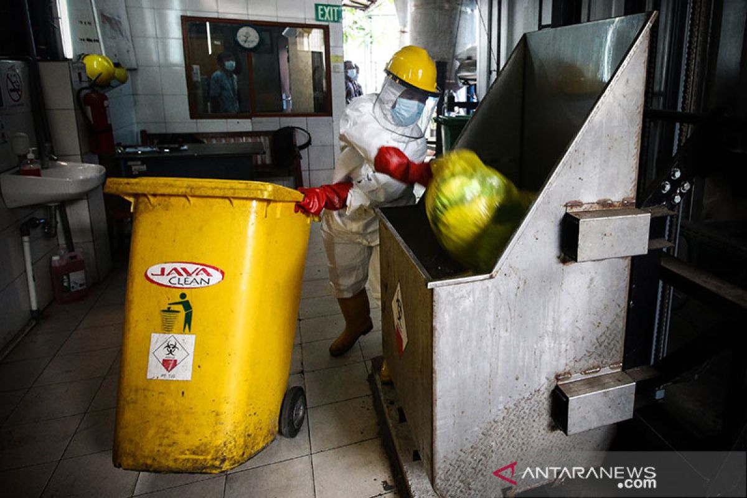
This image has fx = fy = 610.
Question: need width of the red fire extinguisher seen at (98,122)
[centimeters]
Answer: 16.5 cm

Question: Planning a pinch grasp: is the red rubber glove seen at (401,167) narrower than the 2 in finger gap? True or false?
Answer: false

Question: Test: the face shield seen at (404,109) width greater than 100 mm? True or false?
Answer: true

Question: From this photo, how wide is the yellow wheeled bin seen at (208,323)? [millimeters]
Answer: 620 mm

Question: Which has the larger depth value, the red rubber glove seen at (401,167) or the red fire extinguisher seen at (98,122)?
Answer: the red fire extinguisher

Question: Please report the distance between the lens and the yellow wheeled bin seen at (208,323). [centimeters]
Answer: 218.4 cm

